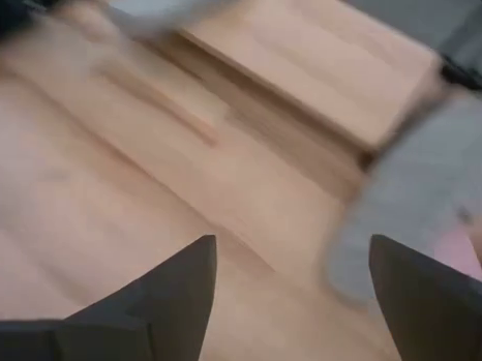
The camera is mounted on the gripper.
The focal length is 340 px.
In the photo, the grey slide located at (430,182) is found to the right of the gripper.
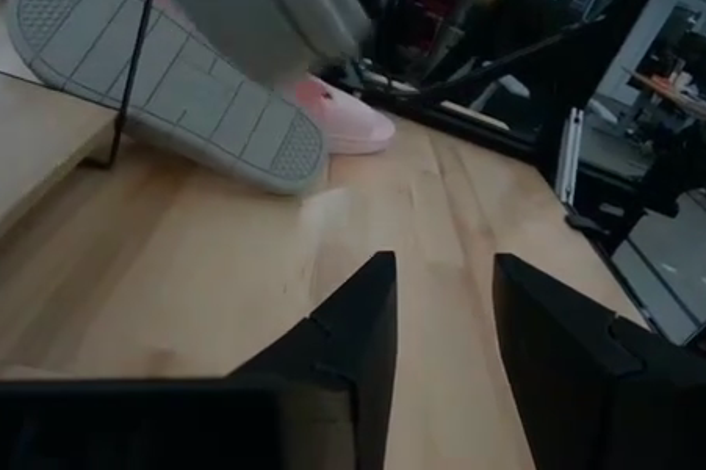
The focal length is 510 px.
In the photo, the grey slide located at (205,115) is found to the left of the gripper.
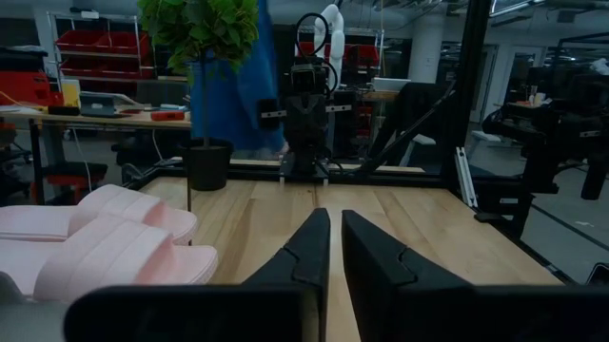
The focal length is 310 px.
In the photo, the pink slide located at (30,222) is found to the left of the gripper.
